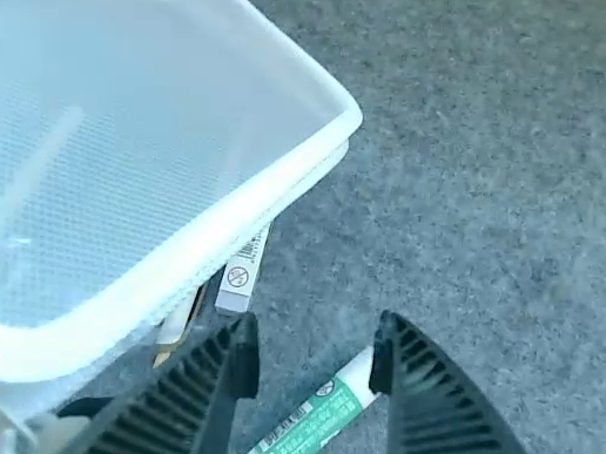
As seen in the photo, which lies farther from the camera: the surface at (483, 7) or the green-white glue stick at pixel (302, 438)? the surface at (483, 7)
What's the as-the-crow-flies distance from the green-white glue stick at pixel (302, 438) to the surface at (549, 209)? 18.2 cm
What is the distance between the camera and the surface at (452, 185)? 29.6 cm
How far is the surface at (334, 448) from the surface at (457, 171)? 16.1 cm
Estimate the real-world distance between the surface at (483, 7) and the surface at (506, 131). 9.0 cm
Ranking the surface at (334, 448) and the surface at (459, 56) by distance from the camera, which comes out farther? the surface at (459, 56)
